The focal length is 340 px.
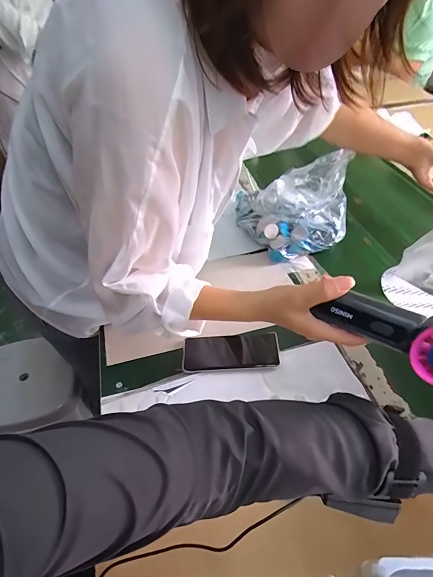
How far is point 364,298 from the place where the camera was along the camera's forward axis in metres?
0.34

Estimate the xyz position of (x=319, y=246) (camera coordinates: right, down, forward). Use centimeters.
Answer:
(21.4, -8.0, 74.5)

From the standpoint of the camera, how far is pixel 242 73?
13.19 inches

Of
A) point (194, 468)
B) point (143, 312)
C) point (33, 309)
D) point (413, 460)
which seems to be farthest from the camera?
point (33, 309)

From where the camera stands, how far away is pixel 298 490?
253mm

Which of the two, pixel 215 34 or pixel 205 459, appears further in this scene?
pixel 215 34

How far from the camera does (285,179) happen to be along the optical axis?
2.462ft

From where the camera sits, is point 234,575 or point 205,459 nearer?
point 205,459

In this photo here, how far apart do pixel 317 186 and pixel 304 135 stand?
0.12 meters

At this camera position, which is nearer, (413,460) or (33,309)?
(413,460)

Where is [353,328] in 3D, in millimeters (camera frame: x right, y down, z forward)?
(134, 42, 334)

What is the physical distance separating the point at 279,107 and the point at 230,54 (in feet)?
1.03

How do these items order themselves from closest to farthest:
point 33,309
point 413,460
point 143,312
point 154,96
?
point 413,460 → point 154,96 → point 143,312 → point 33,309

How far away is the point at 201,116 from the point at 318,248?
0.46 meters

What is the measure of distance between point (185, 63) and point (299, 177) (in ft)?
1.57

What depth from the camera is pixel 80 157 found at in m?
0.37

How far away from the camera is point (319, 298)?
0.34 metres

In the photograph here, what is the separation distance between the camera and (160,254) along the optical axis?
0.41 metres

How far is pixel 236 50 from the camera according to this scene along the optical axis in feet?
1.00

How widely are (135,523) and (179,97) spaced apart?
330 millimetres

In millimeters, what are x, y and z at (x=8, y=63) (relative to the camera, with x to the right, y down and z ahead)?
(-687, -720, 1234)

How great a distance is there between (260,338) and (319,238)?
0.32m

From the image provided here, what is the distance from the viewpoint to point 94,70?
31.2 cm
